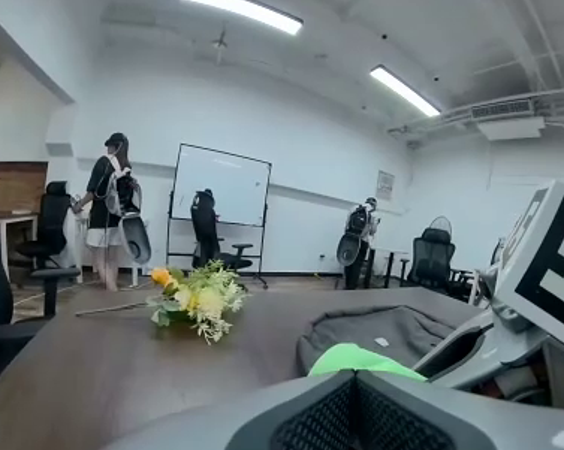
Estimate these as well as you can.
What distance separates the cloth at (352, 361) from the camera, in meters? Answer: 0.149 meters from the camera.
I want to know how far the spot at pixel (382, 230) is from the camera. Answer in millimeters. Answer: Estimated at 4221 millimeters.
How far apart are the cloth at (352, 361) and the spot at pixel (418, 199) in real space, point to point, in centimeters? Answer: Somewhere around 472.8 centimeters.
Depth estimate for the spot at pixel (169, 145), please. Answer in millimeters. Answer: The camera is 3015 millimeters from the spot at pixel (169, 145).
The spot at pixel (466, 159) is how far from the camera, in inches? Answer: 121.9 inches, roughly.
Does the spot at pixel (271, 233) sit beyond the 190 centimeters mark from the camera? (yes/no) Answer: yes
